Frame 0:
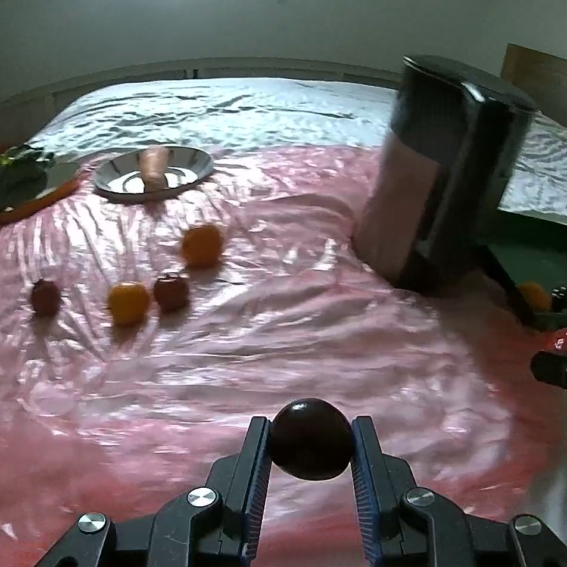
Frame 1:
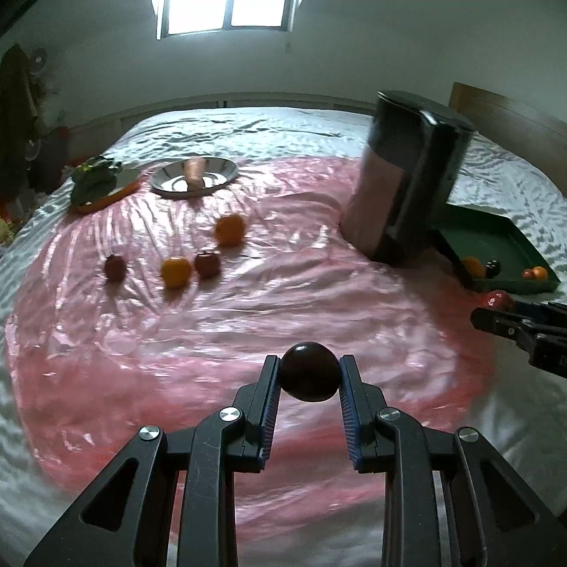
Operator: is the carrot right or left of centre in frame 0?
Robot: Left
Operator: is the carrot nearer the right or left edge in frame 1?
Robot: Left
